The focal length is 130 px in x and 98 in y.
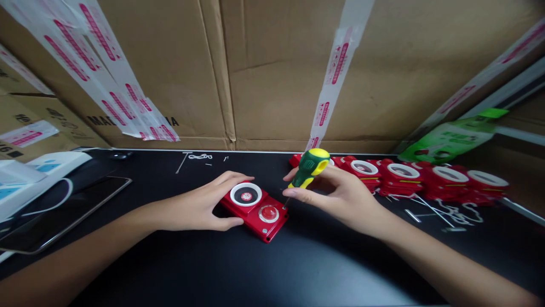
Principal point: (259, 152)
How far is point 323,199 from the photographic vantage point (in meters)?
0.161

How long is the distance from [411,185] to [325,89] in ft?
1.116

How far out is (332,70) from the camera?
0.277 m

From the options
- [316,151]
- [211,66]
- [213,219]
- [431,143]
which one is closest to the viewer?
[316,151]

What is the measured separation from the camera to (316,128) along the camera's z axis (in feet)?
1.282

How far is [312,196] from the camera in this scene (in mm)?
164

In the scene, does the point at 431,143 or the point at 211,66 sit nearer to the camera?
the point at 211,66

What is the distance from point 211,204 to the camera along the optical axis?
20.3cm

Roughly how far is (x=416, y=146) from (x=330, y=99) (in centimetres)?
33.2

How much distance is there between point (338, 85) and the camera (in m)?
0.301

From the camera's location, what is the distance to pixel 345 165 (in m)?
0.324

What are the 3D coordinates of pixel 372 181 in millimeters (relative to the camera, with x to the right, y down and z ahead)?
(259, 87, 305)

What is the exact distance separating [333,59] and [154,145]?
0.548 meters

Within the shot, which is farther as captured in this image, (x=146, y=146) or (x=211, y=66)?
(x=146, y=146)

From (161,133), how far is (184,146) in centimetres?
7.7

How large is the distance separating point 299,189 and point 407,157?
48.8cm

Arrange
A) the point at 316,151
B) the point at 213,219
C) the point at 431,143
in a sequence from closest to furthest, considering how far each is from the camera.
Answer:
the point at 316,151, the point at 213,219, the point at 431,143

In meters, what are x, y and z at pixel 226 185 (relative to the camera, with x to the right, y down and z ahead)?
(-0.057, 0.075, 0.231)

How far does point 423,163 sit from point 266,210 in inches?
17.50

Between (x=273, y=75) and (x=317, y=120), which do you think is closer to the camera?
(x=273, y=75)

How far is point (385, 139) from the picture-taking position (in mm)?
428

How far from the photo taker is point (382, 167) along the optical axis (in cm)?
31.8

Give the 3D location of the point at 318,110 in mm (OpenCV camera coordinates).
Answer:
(154, -148, 347)
